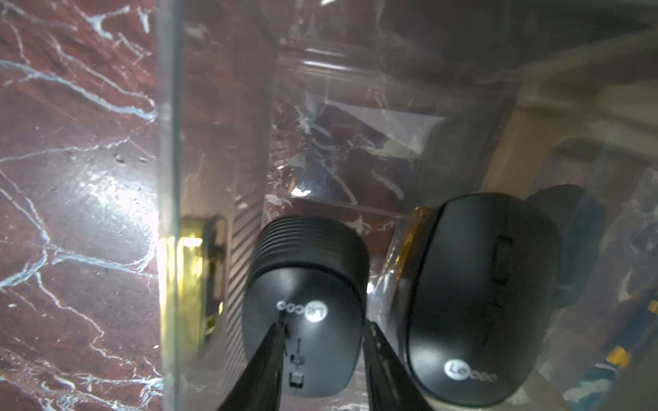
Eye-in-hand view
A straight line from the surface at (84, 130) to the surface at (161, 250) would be 8.0 cm long.
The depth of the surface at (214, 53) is 13.6 cm.
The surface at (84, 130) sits 13.3 cm from the camera.
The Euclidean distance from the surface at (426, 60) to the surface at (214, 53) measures 14.3 cm.
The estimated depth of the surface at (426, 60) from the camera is 16.7 cm.
